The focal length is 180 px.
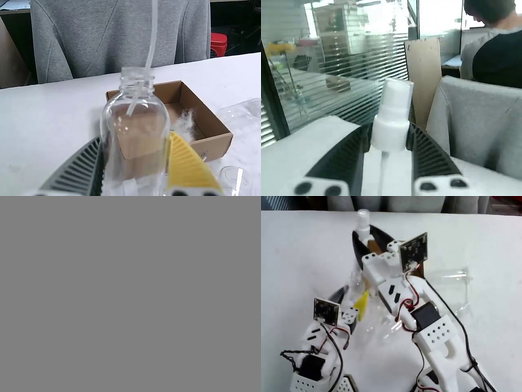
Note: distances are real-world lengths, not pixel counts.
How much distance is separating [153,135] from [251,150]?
0.908ft

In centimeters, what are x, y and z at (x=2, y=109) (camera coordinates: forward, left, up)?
(41.6, 29.0, -2.5)

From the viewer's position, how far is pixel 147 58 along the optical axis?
0.525m

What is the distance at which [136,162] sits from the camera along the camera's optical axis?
0.107m

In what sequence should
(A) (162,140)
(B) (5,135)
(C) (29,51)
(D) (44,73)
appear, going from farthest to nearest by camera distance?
1. (C) (29,51)
2. (D) (44,73)
3. (B) (5,135)
4. (A) (162,140)

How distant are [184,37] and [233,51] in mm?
1864

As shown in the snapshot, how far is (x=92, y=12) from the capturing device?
438 millimetres

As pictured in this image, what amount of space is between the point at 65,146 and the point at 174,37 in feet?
1.298

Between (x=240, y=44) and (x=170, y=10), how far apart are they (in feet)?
6.618

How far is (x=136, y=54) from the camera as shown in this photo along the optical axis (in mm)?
515

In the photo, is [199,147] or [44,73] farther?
[44,73]

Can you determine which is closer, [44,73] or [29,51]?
[44,73]

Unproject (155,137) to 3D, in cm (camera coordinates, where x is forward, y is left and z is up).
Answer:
(10.7, -1.4, -2.2)

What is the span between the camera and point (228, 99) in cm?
40.6

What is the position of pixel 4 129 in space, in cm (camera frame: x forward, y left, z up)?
(36.6, 25.2, -6.1)

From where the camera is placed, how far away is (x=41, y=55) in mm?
468

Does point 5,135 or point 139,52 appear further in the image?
point 139,52

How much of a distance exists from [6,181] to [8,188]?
16 mm

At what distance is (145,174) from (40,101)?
0.391 metres

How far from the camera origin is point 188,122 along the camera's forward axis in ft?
1.151

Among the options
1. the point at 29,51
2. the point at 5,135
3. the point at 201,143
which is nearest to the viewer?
the point at 201,143

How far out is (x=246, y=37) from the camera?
2062 millimetres

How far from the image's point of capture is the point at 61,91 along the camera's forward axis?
1.502ft
